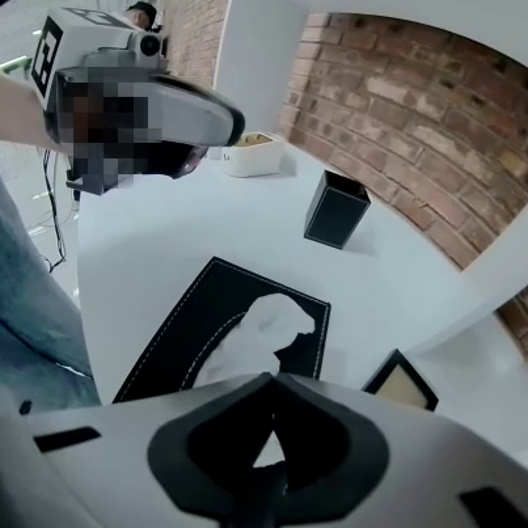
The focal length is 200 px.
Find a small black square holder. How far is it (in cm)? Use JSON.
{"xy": [336, 211], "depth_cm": 33.7}
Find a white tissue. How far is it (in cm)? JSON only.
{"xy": [269, 324], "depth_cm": 14.4}
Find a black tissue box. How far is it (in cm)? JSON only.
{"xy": [172, 334], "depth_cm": 13.0}
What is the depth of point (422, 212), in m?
0.410
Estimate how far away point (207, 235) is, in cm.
35.1
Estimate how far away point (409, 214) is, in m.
0.438
